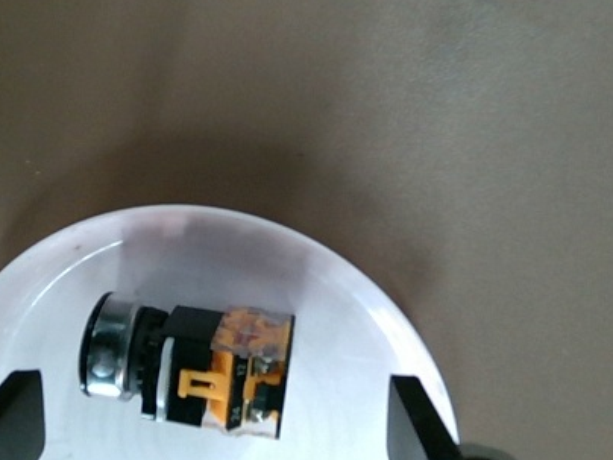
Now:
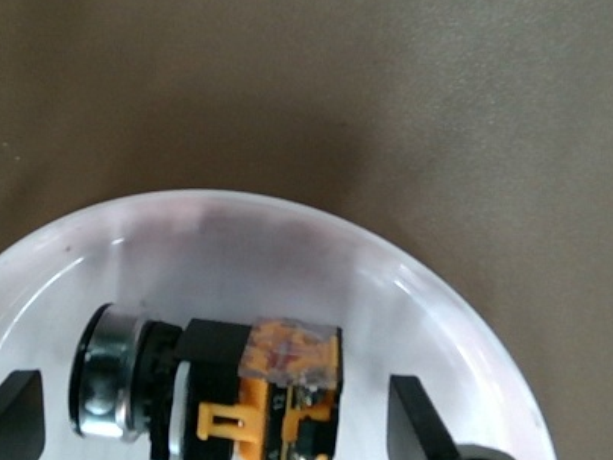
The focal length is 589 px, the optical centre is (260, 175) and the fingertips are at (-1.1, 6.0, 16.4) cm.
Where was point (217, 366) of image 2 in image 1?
[195, 342]
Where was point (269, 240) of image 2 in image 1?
[239, 245]
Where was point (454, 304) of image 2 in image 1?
[382, 299]
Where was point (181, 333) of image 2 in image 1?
[167, 316]
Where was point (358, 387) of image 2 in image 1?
[307, 361]
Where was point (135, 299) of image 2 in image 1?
[131, 289]
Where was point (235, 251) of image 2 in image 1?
[212, 253]
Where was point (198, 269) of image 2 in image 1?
[182, 266]
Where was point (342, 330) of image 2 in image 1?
[295, 317]
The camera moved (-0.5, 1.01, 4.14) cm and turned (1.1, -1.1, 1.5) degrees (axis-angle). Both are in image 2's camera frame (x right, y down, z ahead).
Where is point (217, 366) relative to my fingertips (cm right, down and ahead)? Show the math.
Same point in image 1: (195, 342)
Lens distortion: small
Without the rotation = (195, 342) rotated by (-1.1, 1.1, -1.5) degrees = (211, 355)
Disparity in y = 355 - 366 = -11 px
Pixels from centre = 355 - 175 = 180 px
Depth = (focal length * move down - pixels from centre * move ahead) / disparity = (589 * 1.01 - 180 * 4.14) / (-11) = (594.89 - 745.2) / (-11) = -150.31 / (-11) = 13.7 cm
Right of the camera = (x - centre x) * depth / focal length = (217 - 260) * 13.7 / 589 = -1.0 cm
Down from the camera = (y - centre y) * depth / focal length = (366 - 175) * 13.7 / 589 = 4.4 cm
Offset = (right, down, depth) - fingertips = (-1.0, 4.4, 13.7) - (-1.1, 6.0, 16.4) = (0.1, -1.6, -2.7) cm
Between the fingers? no
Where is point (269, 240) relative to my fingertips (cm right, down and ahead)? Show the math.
Same point in image 1: (239, 245)
Lens distortion: small
Without the rotation = (239, 245) rotated by (-1.1, 1.1, -1.5) degrees = (252, 257)
Disparity in x = 252 - 269 = -17 px
Pixels from centre = 252 - 260 = -8 px
Depth = (focal length * move right - pixels from centre * move ahead) / disparity = (589 * (-0.5) - (-8) * 4.14) / (-17) = (-294.5 - (-33.12)) / (-17) = -261.38 / (-17) = 15.4 cm
Right of the camera = (x - centre x) * depth / focal length = (269 - 260) * 15.4 / 589 = 0.2 cm
Down from the camera = (y - centre y) * depth / focal length = (240 - 175) * 15.4 / 589 = 1.7 cm
Offset = (right, down, depth) - fingertips = (0.2, 1.7, 15.4) - (-1.1, 6.0, 16.4) = (1.3, -4.3, -1.0) cm
Between the fingers? no
